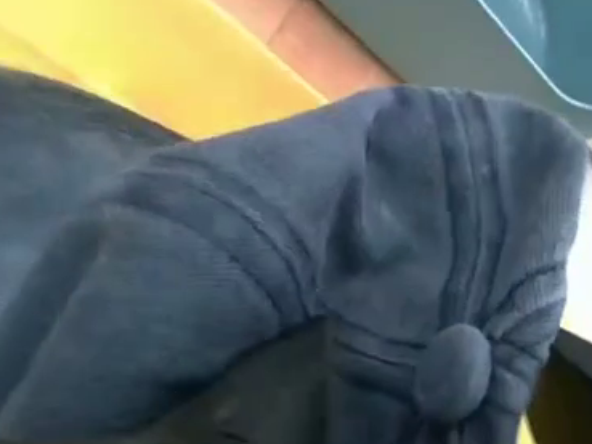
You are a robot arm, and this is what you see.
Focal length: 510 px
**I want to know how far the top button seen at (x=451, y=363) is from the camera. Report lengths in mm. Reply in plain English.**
Seen from the camera, the top button seen at (x=451, y=363) lies at a depth of 84mm.

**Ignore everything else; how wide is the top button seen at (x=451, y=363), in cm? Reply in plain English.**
For the top button seen at (x=451, y=363), the width is 1.1cm.

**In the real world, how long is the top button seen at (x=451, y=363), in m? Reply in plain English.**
Based on the photo, the length of the top button seen at (x=451, y=363) is estimated at 0.016m.

